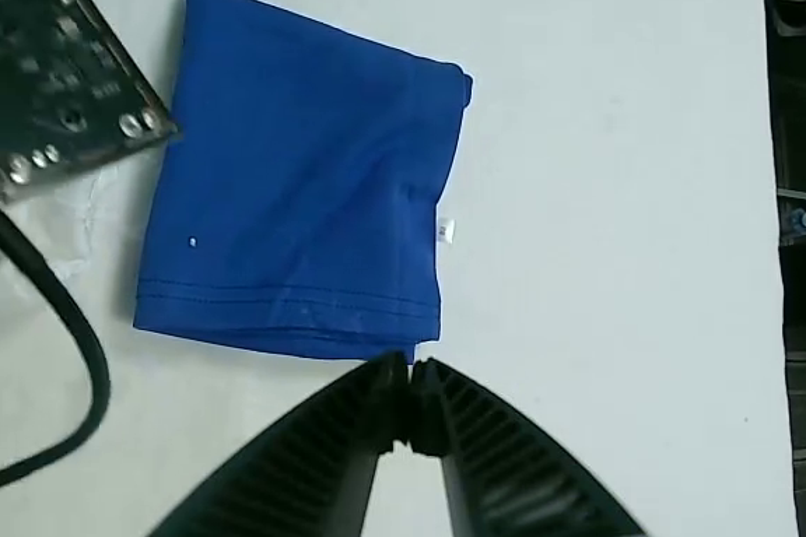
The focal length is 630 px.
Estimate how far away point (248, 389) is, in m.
0.30
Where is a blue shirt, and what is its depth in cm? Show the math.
Position in the image: (304, 221)
Endpoints: (280, 354), (337, 29)
Size in the image = sqrt((337 - 280)^2 + (354 - 29)^2) = 330 px
Actual size ≈ 16.5 cm
Depth = focal length * actual size / size in the image = 630 * 16.5 / 330 = 31.5 cm
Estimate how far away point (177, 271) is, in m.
0.27
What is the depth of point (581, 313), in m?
0.39
